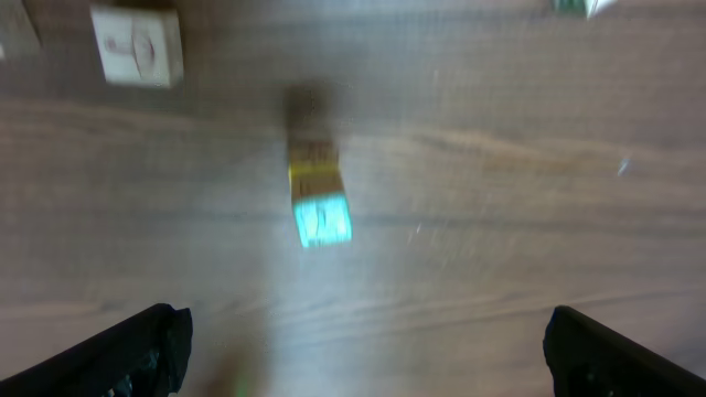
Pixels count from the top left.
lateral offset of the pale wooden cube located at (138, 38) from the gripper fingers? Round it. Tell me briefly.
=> Probably 10 centimetres to the left.
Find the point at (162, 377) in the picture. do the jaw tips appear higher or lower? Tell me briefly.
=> In the picture, the jaw tips appear higher than the point at (162, 377).
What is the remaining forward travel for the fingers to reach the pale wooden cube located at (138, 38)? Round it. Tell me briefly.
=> Approximately 11 centimetres.
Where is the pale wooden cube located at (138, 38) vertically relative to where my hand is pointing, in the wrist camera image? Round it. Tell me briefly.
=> Looks like 7 centimetres up.
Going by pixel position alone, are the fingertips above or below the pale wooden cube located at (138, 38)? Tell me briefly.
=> In the picture, the fingertips are below the pale wooden cube located at (138, 38).
